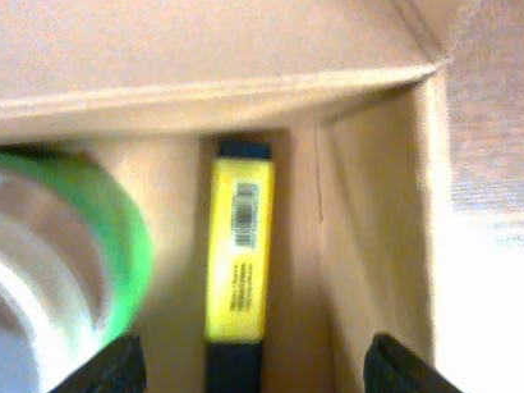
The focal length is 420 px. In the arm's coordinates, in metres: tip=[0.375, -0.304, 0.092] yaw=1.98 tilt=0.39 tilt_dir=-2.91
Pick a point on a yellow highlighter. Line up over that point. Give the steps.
Yellow highlighter: at (243, 165)
Going straight down, the gripper lands at: (247, 276)
Offset right in the image: about -0.002 m
Offset up in the image: about 0.046 m
Image right, in the arm's axes = (cos(yaw), sin(yaw)) = (cos(1.98), sin(1.98)) = (-0.398, 0.917)
Image up, in the arm's axes = (-sin(yaw), cos(yaw)) = (-0.917, -0.398)
Move = offset right * image right + offset up * image up = -0.002 * (-0.398, 0.917) + 0.046 * (-0.917, -0.398) = (-0.041, -0.020) m
New position = tip + move = (0.375, -0.304) + (-0.041, -0.020) = (0.334, -0.324) m
Distance to move = sqrt((-0.041)^2 + (-0.020)^2) = 0.046 m
Already lined up (within 0.02 m)? 0.046 >= 0.02, so no
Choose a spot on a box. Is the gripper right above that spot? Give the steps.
Box: at (110, 67)
Going straight down, the gripper lands at: (247, 276)
Offset right in the image: about -0.034 m
Offset up in the image: about 0.065 m
Image right, in the arm's axes = (cos(yaw), sin(yaw)) = (cos(1.98), sin(1.98)) = (-0.398, 0.917)
Image up, in the arm's axes = (-sin(yaw), cos(yaw)) = (-0.917, -0.398)
Move = offset right * image right + offset up * image up = -0.034 * (-0.398, 0.917) + 0.065 * (-0.917, -0.398) = (-0.046, -0.057) m
New position = tip + move = (0.375, -0.304) + (-0.046, -0.057) = (0.329, -0.361) m
Distance to move = sqrt((-0.046)^2 + (-0.057)^2) = 0.073 m
Lined up (within 0.02 m)? 0.073 >= 0.02, so no
